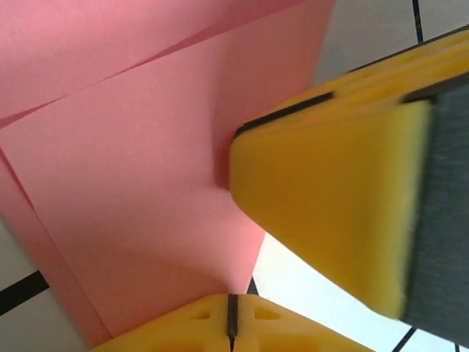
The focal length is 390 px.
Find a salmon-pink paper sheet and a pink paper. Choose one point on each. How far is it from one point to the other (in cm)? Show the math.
Salmon-pink paper sheet: at (31, 22), depth ≈ 6.4 cm
Pink paper: at (129, 151), depth ≈ 7.7 cm
Offset across the image ≈ 2.5 cm
Depth offset = 7.7 - 6.4 = 1.3 cm
Straight-line distance = √(offset across the image² + depth offset²) = √(2.5² + 1.3²) = 2.8 cm
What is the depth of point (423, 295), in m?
0.06
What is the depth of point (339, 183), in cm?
6.1
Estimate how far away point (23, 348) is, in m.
0.07
